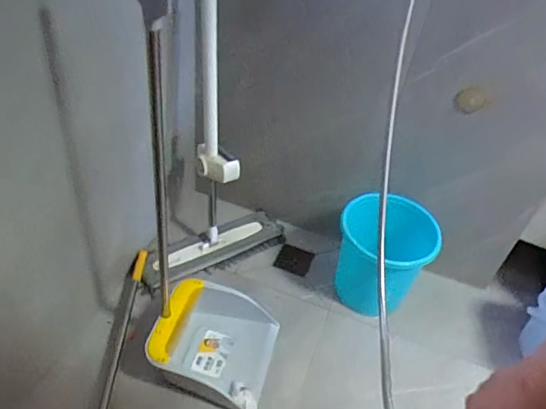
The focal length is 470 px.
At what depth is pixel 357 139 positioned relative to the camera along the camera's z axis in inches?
50.96

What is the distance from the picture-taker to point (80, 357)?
3.242ft

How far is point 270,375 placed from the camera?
1.042m

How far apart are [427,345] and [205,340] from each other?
0.538 m

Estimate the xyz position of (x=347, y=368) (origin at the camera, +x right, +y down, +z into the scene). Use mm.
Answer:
(174, 380, 1094)

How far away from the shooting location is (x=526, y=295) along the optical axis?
125.3 cm

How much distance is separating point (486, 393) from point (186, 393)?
70.0 cm

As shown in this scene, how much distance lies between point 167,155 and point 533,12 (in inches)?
34.10

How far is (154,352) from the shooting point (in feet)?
3.173

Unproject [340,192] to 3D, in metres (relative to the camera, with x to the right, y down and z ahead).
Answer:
(0.205, -0.035, 1.416)

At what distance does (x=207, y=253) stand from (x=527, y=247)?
821mm

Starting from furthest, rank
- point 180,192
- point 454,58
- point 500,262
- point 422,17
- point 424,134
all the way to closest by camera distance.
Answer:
point 180,192 → point 500,262 → point 424,134 → point 454,58 → point 422,17

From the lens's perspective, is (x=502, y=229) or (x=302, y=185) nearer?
(x=502, y=229)

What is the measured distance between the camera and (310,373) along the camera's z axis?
106.7 cm

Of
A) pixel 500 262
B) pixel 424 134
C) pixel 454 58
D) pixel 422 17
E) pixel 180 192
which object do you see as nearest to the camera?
pixel 422 17

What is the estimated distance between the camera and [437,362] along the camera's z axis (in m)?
1.119

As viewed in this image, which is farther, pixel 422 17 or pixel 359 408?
pixel 359 408

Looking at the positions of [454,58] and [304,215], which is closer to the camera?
[454,58]

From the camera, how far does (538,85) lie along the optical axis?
96.8 centimetres

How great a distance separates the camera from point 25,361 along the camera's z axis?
0.932 metres

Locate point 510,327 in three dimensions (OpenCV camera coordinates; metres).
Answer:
(0.596, 0.308, 1.180)

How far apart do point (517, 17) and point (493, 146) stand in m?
0.278

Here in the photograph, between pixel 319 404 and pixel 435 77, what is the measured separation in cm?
73.1
